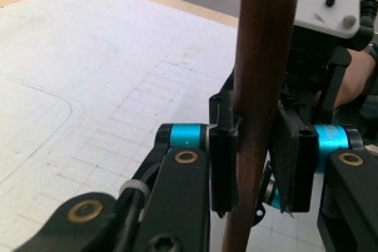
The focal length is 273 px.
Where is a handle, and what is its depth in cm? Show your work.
Location: (260, 77)
Edges: (232, 98), (277, 103)
Size in the image = √((277 − 232)² + (103 − 98)²) = 45 px
Real size ≈ 1.4 cm
Distance = focal length × real size / size in the image = 273 × 1.4 / 45 = 8.5 cm
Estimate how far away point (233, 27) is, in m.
0.576
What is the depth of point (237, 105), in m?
0.088
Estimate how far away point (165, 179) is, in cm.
6.1
